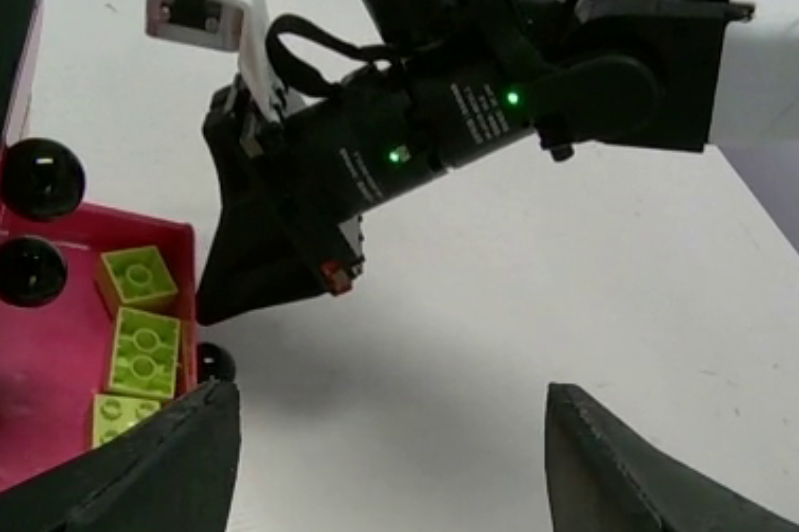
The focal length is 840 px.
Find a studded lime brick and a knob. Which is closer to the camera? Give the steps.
Studded lime brick: pixel (145, 357), depth ≈ 41.8 cm
Knob: pixel (41, 172), depth ≈ 29.4 cm
Depths: 29.4 < 41.8
Closer to the camera: knob
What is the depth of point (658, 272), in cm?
70.0
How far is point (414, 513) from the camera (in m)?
0.467
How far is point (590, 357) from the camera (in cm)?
60.5
